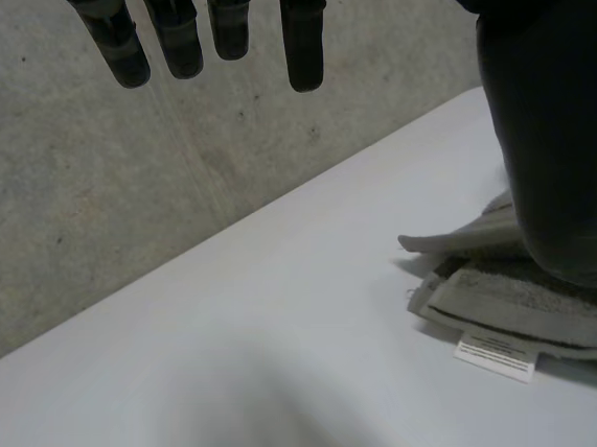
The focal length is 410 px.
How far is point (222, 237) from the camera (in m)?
0.620
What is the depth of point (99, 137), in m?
0.548
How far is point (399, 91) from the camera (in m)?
0.827
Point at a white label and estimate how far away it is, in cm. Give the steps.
Location: (497, 355)
Endpoints: (460, 341), (533, 368)
Size in pixels = sqrt((533 - 460)^2 + (368 - 341)^2) = 78 px
Physical size: about 4.4 cm
Distance = focal length * physical size / size in pixels = 410 * 4.4 / 78 = 23.1 cm
